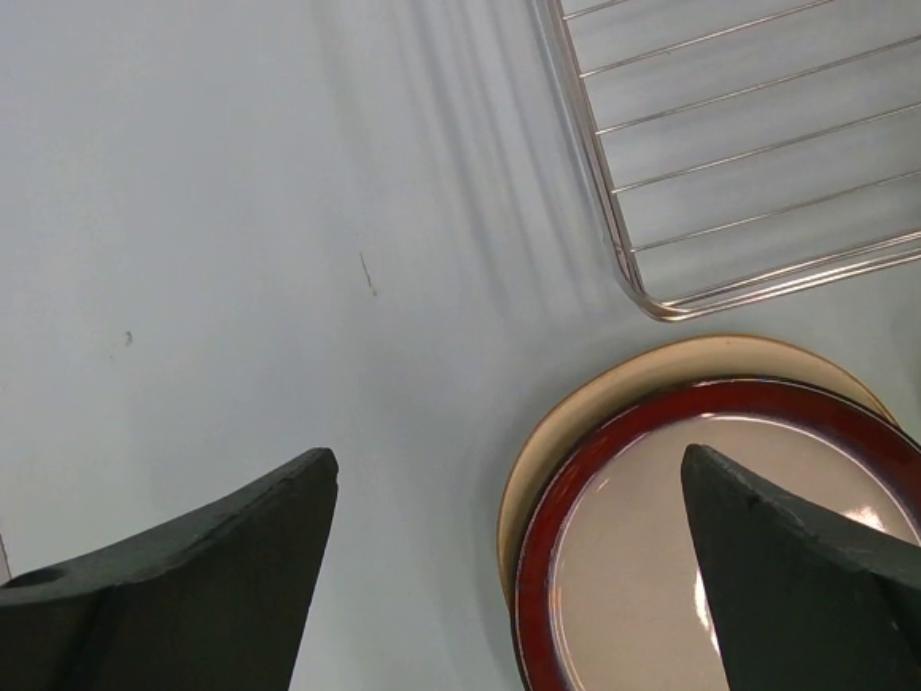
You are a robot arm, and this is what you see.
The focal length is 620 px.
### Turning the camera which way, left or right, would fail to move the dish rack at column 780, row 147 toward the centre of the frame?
left

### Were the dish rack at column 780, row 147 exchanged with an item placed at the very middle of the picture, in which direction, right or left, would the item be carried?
right

